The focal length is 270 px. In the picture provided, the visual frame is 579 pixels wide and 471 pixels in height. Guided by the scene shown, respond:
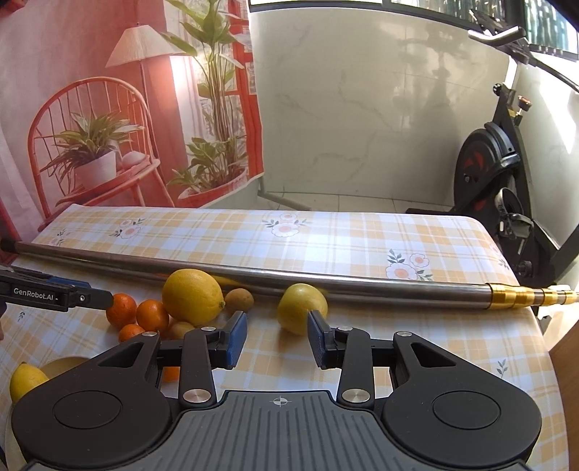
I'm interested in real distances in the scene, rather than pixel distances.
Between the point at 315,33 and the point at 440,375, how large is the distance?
1.30 metres

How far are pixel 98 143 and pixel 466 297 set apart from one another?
35.34 inches

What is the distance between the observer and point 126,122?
0.66 m

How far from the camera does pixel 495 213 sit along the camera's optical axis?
2.342ft

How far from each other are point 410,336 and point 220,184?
1.05 meters

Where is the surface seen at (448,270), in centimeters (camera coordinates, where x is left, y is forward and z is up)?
(-21.4, 29.1, -2.1)

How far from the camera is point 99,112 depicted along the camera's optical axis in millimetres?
575

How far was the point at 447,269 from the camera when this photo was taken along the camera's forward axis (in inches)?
11.57

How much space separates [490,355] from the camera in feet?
0.64

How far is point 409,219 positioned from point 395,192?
1053mm

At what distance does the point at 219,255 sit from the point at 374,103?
1114mm

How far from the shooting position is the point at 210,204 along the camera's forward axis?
3.453 feet

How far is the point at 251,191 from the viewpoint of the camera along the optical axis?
1254 millimetres

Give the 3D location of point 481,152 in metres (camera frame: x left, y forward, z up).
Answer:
(-0.800, 0.784, 0.397)

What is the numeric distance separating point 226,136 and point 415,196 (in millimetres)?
1003

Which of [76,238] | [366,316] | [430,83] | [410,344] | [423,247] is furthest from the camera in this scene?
[430,83]

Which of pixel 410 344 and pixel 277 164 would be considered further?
pixel 277 164

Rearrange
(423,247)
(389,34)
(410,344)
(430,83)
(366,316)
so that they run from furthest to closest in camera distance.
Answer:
(430,83) → (389,34) → (423,247) → (366,316) → (410,344)

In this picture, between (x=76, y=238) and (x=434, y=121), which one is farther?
(x=434, y=121)

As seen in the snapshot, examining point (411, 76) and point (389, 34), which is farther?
point (411, 76)

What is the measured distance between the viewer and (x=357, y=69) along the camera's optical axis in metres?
0.97

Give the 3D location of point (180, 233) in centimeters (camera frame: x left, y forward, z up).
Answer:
(15.0, 39.7, 3.0)

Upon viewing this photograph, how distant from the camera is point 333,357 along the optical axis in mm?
94
